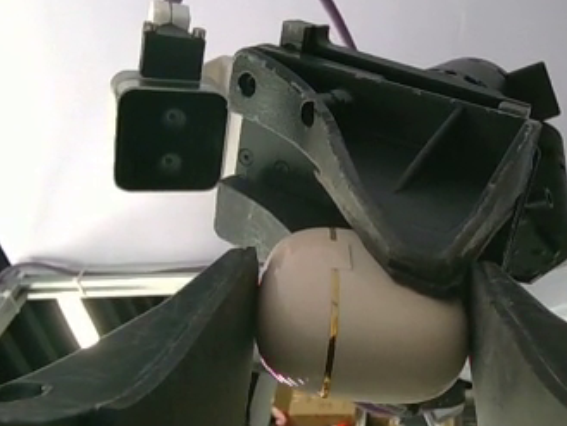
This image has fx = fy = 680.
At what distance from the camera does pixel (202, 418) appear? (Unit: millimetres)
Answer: 100
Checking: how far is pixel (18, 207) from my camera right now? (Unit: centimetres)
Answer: 89.5
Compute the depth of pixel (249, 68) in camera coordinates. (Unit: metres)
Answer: 0.216
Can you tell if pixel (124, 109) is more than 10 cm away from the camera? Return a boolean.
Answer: True
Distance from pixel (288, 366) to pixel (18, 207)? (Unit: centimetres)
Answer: 82.9
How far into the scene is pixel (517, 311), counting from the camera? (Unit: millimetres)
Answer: 102
